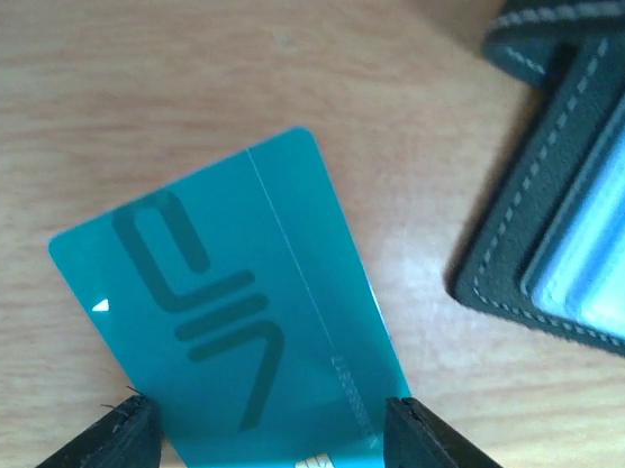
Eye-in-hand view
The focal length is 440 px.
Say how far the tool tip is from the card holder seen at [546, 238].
6.5cm.
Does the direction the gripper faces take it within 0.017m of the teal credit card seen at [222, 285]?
No.
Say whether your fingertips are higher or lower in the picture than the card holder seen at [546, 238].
Lower.
